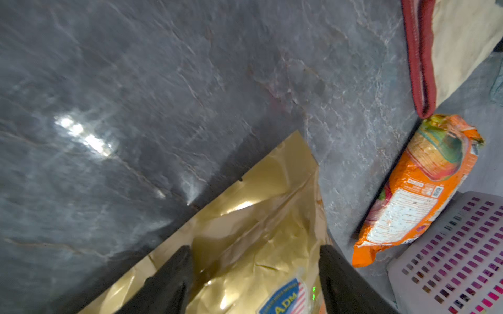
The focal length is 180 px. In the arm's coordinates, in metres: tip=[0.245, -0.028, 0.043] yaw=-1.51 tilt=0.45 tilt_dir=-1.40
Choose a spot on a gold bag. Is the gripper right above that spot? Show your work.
Gold bag: at (255, 270)
Where the gripper would land: (254, 254)
Offset right in the image ≈ -0.001 m
Offset up in the image ≈ -0.006 m
Image right, in the arm's axes = (cos(yaw), sin(yaw)) = (cos(-1.51), sin(-1.51)) = (0.061, -0.998)
Image up, in the arm's axes = (-sin(yaw), cos(yaw)) = (0.998, 0.061)
Move = offset right · image right + offset up · image up = -0.001 · (0.061, -0.998) + (-0.006) · (0.998, 0.061) = (-0.006, 0.001) m
Goal = tip + move = (0.245, -0.028) + (-0.006, 0.001) = (0.239, -0.027) m
Distance to move = √((-0.006)² + 0.001²) = 0.006 m
Lined up (within 0.02 m)? 0.006 < 0.02, so yes
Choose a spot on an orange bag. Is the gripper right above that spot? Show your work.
Orange bag: at (437, 160)
Where the gripper would land: (254, 254)
Offset right in the image ≈ 0.186 m
Offset up in the image ≈ 0.013 m
Image right, in the arm's axes = (cos(yaw), sin(yaw)) = (cos(-1.51), sin(-1.51)) = (0.061, -0.998)
Image up, in the arm's axes = (-sin(yaw), cos(yaw)) = (0.998, 0.061)
Move = offset right · image right + offset up · image up = 0.186 · (0.061, -0.998) + 0.013 · (0.998, 0.061) = (0.024, -0.185) m
Goal = tip + move = (0.245, -0.028) + (0.024, -0.185) = (0.269, -0.213) m
Distance to move = √(0.024² + (-0.185)²) = 0.187 m
Lined up (within 0.02 m)? 0.187 ≥ 0.02, so no
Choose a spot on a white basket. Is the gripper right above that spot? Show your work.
White basket: at (446, 276)
Where the gripper would land: (254, 254)
Offset right in the image ≈ 0.271 m
Offset up in the image ≈ -0.155 m
Image right, in the arm's axes = (cos(yaw), sin(yaw)) = (cos(-1.51), sin(-1.51)) = (0.061, -0.998)
Image up, in the arm's axes = (-sin(yaw), cos(yaw)) = (0.998, 0.061)
Move = offset right · image right + offset up · image up = 0.271 · (0.061, -0.998) + (-0.155) · (0.998, 0.061) = (-0.138, -0.280) m
Goal = tip + move = (0.245, -0.028) + (-0.138, -0.280) = (0.107, -0.308) m
Distance to move = √((-0.138)² + (-0.280)²) = 0.312 m
Lined up (within 0.02 m)? 0.312 ≥ 0.02, so no
